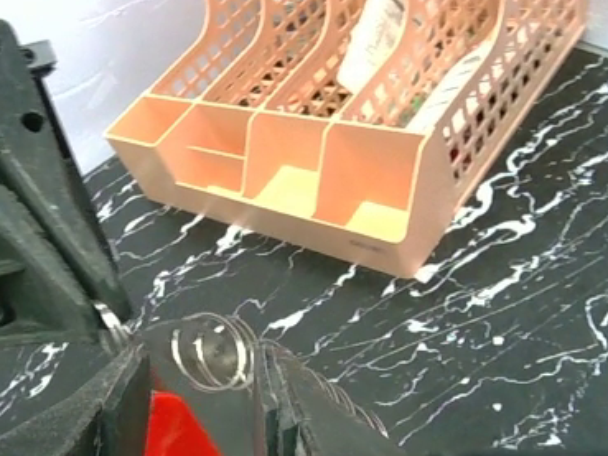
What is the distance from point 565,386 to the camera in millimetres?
396

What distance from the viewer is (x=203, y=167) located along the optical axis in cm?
60.3

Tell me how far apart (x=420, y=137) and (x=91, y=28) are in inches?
17.35

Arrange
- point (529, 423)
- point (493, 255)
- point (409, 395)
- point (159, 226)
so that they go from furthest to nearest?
1. point (159, 226)
2. point (493, 255)
3. point (409, 395)
4. point (529, 423)

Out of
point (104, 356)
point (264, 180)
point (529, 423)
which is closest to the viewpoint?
point (529, 423)

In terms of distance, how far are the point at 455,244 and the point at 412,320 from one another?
7.3cm

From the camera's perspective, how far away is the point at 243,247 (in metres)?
0.579

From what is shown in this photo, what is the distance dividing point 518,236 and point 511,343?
93 millimetres

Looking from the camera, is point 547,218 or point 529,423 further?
point 547,218

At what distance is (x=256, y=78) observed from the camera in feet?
2.170

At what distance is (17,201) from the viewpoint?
18.1 centimetres

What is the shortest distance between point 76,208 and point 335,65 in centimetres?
46.9

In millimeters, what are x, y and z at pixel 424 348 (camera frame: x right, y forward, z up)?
(81, 446, -82)

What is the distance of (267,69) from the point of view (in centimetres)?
67.5

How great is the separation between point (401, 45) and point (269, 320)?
0.826ft

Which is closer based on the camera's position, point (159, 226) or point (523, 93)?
point (523, 93)

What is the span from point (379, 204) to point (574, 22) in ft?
0.800

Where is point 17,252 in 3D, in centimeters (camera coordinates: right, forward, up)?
(-8.2, 17.7, -0.7)

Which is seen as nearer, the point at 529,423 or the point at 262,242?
the point at 529,423

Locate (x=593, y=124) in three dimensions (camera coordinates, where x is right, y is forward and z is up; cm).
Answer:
(22.6, 54.3, 8.0)

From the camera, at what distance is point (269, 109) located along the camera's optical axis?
1.849 ft

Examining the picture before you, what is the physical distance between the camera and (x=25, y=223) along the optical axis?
176 millimetres

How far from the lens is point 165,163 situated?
1.939 ft
